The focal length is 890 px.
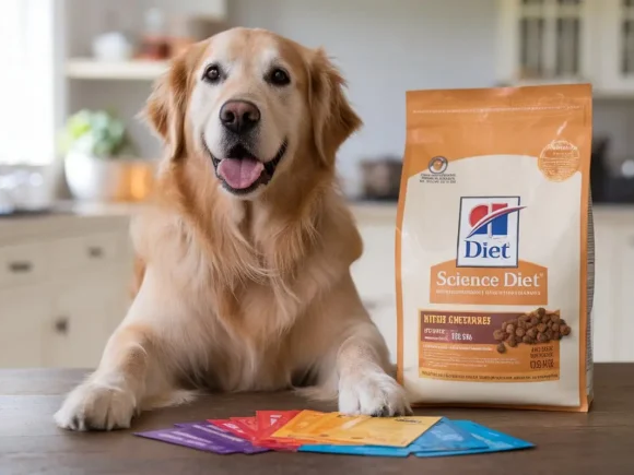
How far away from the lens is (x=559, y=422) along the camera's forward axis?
0.96m

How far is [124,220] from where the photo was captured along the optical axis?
3511 mm

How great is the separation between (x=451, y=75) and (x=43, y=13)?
206 centimetres

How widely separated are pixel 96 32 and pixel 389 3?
150 centimetres

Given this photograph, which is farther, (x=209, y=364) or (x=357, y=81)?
(x=357, y=81)

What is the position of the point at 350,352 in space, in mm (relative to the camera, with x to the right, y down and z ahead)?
(45, 155, 1203)

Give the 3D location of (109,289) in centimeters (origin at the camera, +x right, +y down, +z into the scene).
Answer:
(-82, 21, 351)

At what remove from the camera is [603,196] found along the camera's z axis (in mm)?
4467

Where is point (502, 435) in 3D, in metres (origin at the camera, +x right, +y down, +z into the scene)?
(0.18, 0.20, 0.88)

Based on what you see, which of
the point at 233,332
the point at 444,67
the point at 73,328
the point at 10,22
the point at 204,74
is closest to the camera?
the point at 233,332

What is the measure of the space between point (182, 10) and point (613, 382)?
3678mm

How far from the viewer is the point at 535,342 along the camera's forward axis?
3.33 feet

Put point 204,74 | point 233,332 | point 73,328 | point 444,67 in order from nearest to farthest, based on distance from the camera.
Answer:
point 233,332
point 204,74
point 73,328
point 444,67

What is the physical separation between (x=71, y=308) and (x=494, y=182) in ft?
7.92

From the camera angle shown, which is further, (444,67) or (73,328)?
(444,67)

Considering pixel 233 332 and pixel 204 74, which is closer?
pixel 233 332

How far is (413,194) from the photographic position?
1065 millimetres

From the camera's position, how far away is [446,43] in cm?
466

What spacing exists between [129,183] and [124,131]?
0.28 meters

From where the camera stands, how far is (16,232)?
9.08 feet

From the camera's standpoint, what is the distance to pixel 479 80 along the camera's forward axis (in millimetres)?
4671

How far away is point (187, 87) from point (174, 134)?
0.31ft

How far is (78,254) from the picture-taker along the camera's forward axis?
3241mm
